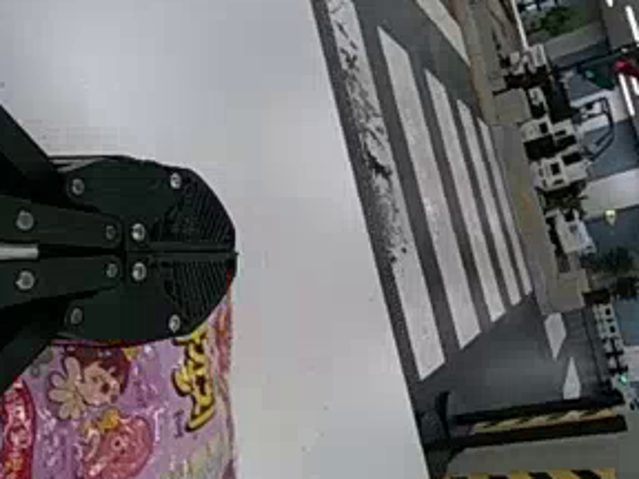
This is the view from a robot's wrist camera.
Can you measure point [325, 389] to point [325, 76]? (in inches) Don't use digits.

fifteen inches

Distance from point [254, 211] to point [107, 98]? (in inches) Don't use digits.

five inches

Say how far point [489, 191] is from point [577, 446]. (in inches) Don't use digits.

one hundred thirty-two inches

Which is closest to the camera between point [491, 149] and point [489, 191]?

point [489, 191]

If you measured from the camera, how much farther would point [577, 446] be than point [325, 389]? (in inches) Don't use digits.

sixty-eight inches

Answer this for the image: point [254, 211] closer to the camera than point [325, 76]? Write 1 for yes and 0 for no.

1

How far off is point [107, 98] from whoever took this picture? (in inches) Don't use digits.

thirteen inches

